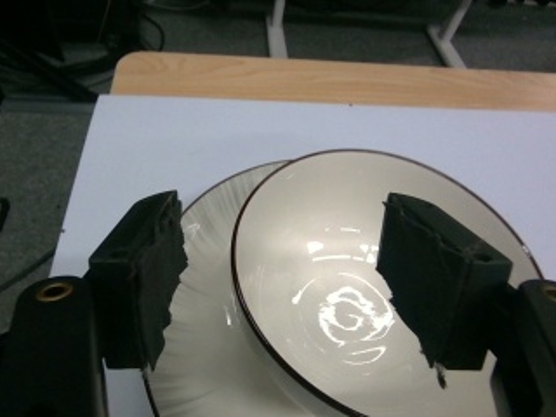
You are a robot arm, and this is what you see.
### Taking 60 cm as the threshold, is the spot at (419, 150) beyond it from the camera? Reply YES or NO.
NO

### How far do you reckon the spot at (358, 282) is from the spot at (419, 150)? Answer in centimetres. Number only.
13.5

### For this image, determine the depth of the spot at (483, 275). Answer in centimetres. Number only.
7.4

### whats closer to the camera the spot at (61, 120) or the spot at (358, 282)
spot at (358, 282)

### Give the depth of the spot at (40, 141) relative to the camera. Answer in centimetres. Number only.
106.1

